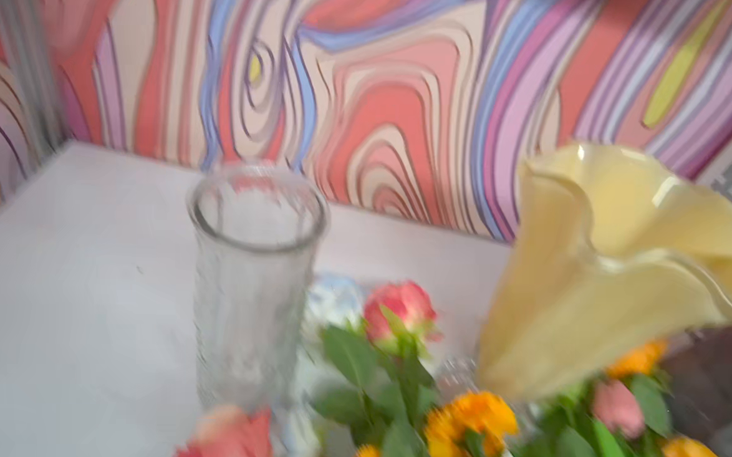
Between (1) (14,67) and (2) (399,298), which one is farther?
(1) (14,67)

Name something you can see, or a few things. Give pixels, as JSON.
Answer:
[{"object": "clear vase", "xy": [254, 287]}]

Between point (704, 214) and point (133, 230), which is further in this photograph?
point (133, 230)

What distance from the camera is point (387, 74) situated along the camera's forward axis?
0.528 meters

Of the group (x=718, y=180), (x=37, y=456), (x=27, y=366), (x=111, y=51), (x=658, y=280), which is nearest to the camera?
(x=658, y=280)

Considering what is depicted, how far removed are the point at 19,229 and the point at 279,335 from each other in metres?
0.353

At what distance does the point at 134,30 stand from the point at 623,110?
0.587 m

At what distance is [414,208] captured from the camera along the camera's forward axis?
2.059ft

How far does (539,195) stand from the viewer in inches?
10.78

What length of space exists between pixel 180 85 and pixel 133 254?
222 mm

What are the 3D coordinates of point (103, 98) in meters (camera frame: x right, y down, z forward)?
(-0.346, -0.160, 0.531)

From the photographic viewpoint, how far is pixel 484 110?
1.814 ft

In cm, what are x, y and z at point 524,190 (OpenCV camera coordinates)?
(9.9, -2.1, 28.7)

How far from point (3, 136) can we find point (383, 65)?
1.511ft

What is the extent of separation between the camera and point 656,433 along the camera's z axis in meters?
0.385

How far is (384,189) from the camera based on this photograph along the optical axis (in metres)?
0.611

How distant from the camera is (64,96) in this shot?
1.731 ft

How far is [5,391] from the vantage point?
28.9cm
